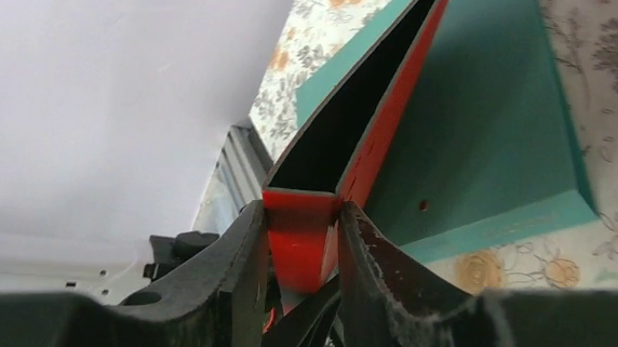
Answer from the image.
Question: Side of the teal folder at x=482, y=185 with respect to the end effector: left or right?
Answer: Right

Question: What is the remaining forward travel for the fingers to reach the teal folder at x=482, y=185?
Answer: 9.1 cm

